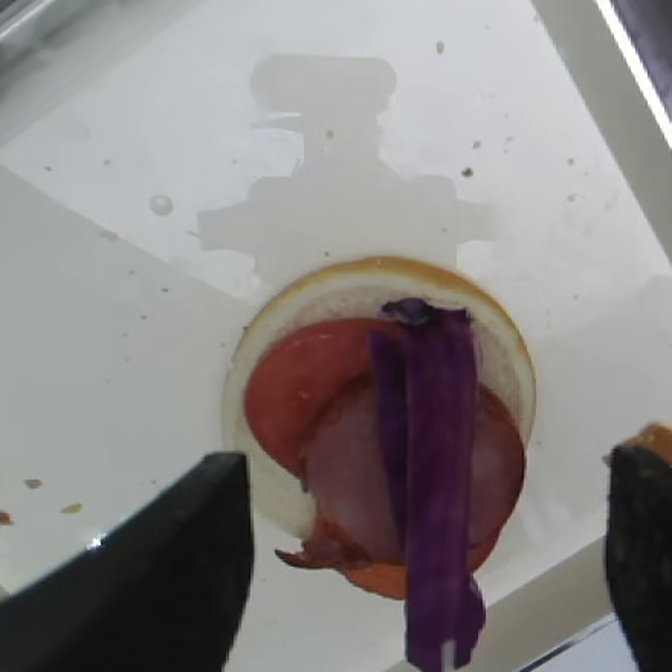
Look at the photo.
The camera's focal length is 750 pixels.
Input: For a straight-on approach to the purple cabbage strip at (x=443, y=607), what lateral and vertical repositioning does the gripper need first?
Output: The move is 0.1 inches to the right and 2.3 inches down.
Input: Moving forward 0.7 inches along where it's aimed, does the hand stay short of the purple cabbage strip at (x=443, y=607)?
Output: yes
